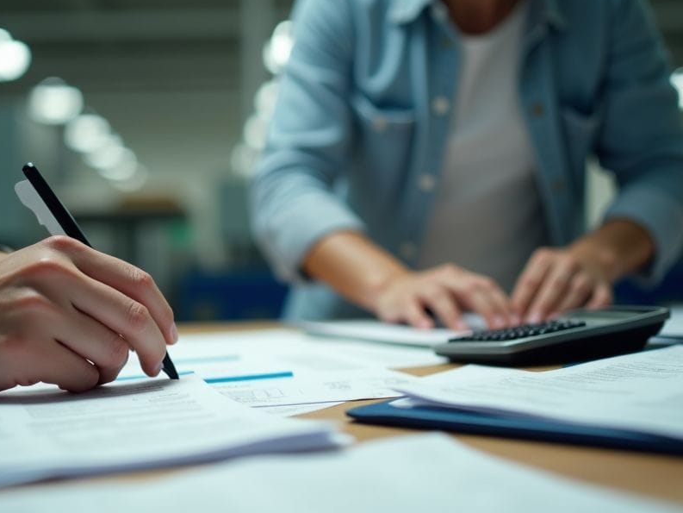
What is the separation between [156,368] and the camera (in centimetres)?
55

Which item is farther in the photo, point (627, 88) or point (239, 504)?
point (627, 88)

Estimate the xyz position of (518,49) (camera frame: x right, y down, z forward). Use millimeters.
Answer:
(321, -378, 1286)

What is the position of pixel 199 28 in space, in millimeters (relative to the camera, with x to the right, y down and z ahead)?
(-1608, -2567, 7668)

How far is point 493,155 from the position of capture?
1303mm

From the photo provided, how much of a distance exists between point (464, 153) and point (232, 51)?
835 cm

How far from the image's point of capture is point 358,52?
1.26 meters

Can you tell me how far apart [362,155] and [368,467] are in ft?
3.49

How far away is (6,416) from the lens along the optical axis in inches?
16.4

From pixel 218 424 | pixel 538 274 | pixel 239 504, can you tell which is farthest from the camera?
pixel 538 274

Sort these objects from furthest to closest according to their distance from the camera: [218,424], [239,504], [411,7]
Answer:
[411,7], [218,424], [239,504]

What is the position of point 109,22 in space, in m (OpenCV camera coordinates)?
(-2.44, -2.45, 7.09)

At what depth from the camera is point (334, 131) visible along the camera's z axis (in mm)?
1212

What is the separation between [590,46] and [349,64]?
1.40 ft

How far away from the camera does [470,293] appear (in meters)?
0.87

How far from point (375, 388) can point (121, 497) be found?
0.32 m

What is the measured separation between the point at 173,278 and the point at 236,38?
445 centimetres

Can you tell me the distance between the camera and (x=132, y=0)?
7.53m

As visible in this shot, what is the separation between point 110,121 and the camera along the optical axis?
36.9ft

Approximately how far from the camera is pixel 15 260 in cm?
49

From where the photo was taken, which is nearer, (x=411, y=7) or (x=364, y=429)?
(x=364, y=429)

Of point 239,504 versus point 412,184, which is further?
point 412,184

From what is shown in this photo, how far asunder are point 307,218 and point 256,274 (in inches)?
106
